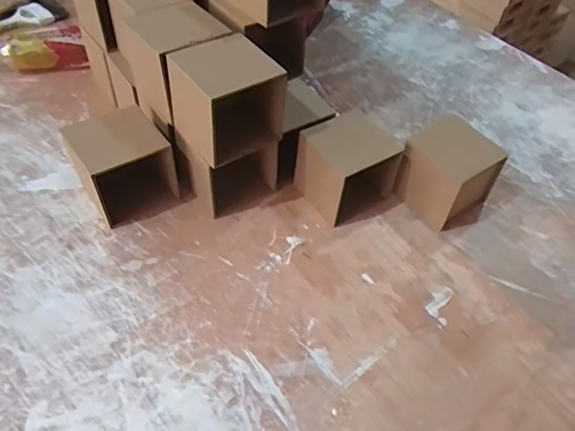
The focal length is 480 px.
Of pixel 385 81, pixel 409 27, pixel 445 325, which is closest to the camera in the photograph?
pixel 445 325

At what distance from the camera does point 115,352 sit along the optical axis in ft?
1.879

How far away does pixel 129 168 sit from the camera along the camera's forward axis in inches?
25.10

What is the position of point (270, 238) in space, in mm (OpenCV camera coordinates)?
(-25, 33, 699)

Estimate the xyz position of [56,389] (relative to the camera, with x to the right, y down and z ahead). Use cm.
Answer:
(-25.8, 19.5, 54.6)

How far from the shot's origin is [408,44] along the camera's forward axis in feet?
3.490

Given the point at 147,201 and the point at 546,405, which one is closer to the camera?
the point at 546,405

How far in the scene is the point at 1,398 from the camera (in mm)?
540

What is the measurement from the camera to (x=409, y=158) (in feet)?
2.325

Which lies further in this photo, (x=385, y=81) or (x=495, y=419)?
(x=385, y=81)

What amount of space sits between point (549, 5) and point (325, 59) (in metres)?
1.142

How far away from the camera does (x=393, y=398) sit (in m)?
0.556

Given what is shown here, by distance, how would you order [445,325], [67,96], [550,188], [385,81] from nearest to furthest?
[445,325] → [550,188] → [67,96] → [385,81]

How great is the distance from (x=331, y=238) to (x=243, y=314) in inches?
7.02

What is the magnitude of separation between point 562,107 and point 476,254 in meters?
0.456

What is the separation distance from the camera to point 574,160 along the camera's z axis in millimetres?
846

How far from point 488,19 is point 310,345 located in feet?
4.725

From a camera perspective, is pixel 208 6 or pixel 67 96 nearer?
pixel 208 6

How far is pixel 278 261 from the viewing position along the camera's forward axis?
2.210 feet

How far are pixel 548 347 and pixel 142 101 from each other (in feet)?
2.163

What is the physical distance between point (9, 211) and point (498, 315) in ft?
2.314

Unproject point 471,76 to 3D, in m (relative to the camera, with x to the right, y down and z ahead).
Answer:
(0.389, -0.294, 0.989)

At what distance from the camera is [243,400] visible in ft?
1.792
